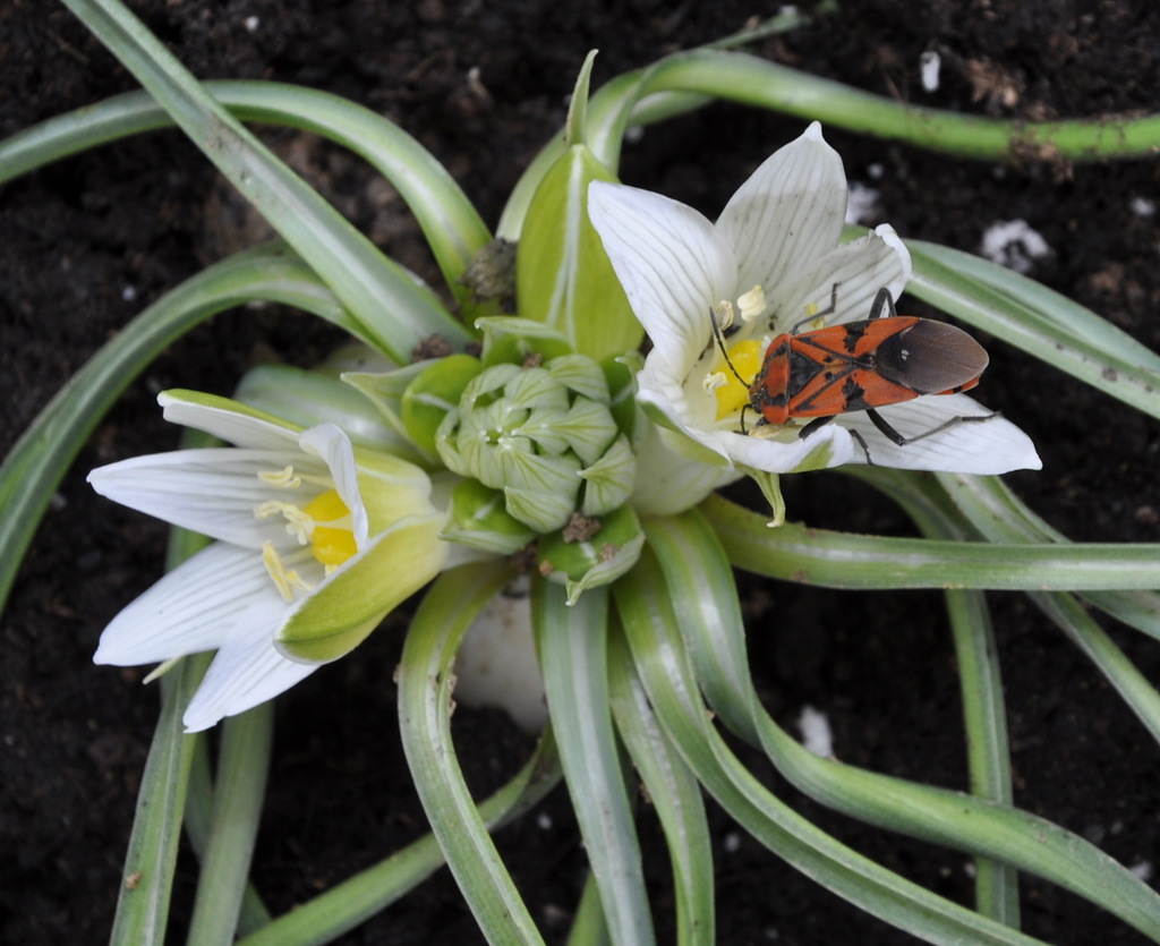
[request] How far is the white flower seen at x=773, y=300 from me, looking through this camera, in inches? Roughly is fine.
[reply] 3 in.
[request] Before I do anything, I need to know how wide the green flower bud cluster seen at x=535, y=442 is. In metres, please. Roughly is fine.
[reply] 0.01 m.
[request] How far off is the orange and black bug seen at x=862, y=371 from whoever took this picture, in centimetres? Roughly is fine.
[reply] 8 cm.
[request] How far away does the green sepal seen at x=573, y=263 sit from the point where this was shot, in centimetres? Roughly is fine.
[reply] 8 cm.
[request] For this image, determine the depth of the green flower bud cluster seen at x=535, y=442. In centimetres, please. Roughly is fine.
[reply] 8 cm.
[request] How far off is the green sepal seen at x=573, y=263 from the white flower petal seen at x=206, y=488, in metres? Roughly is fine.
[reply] 0.02 m.
